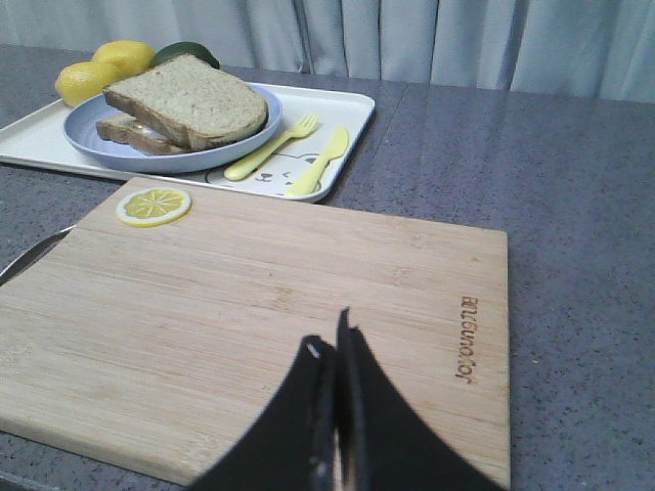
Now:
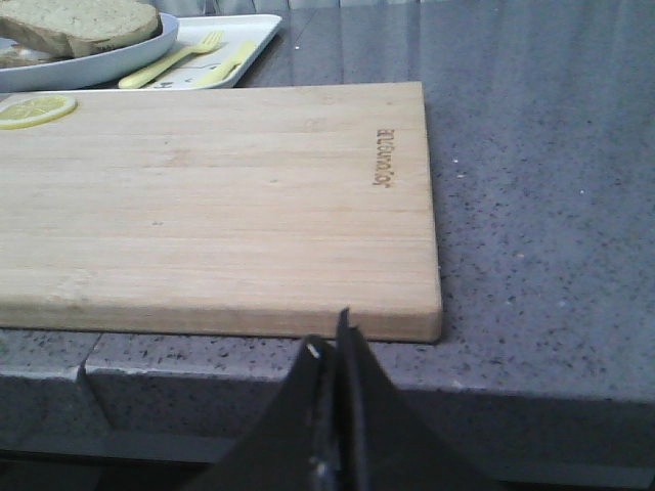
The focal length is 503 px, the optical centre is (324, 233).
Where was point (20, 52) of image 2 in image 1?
[142, 130]
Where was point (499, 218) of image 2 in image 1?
[568, 428]
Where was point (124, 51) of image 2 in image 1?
[235, 146]
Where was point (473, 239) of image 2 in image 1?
[541, 452]
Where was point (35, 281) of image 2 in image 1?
[167, 441]
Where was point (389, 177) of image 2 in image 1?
[471, 369]
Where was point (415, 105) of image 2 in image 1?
[499, 267]
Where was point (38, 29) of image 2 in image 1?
[162, 117]
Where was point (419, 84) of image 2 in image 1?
[504, 235]
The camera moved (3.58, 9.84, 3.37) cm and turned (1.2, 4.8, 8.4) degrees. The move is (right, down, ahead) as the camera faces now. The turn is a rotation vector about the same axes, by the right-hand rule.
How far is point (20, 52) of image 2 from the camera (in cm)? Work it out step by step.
Same point in image 1: (142, 130)
Lens distortion: small
Without the rotation = (142, 130) rotated by (-1.2, -4.8, -8.4) degrees = (81, 169)
Shift in y = 169 - 52 = 117 px
Pixels from centre = 169 - 233 = -64 px
Depth = (focal length * move down - pixels from centre * move ahead) / shift = (503 * 9.84 - (-64) * 3.37) / 117 = (4949.52 - (-215.68)) / 117 = 5165.2 / 117 = 44.1 cm
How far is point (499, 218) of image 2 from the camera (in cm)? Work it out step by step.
Same point in image 1: (568, 428)
Lens distortion: small
Without the rotation = (568, 428) rotated by (-1.2, -4.8, -8.4) degrees = (545, 399)
Shift in y = 399 - 218 = 181 px
Pixels from centre = 399 - 233 = 166 px
Depth = (focal length * move down - pixels from centre * move ahead) / shift = (503 * 9.84 - 166 * 3.37) / 181 = (4949.52 - 559.42) / 181 = 4390.1 / 181 = 24.3 cm
